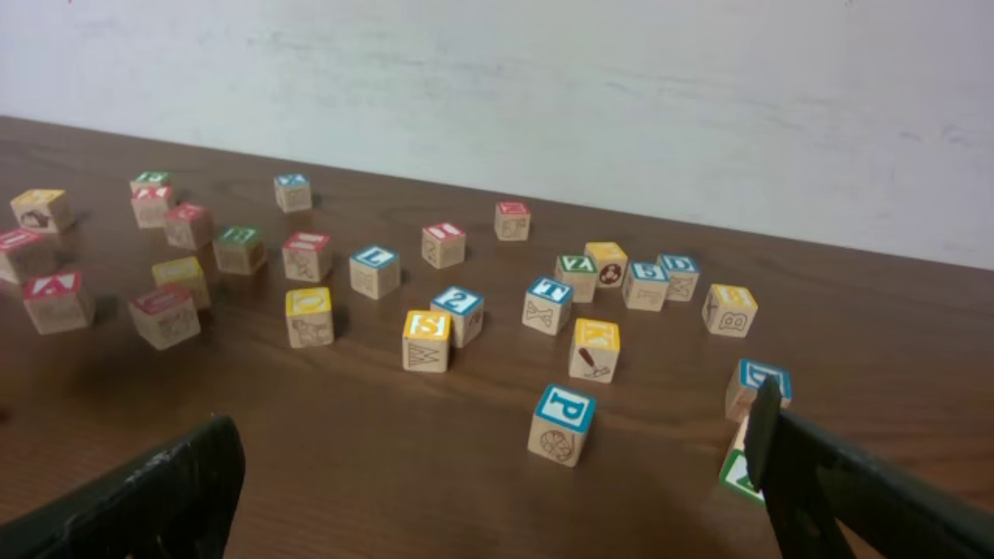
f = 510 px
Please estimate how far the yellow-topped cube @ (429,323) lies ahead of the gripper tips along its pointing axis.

0.23 meters.

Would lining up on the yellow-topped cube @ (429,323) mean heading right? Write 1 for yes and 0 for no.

0

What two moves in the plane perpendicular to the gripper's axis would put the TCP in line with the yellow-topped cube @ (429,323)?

Left 0.04 meters / down 0.10 meters.

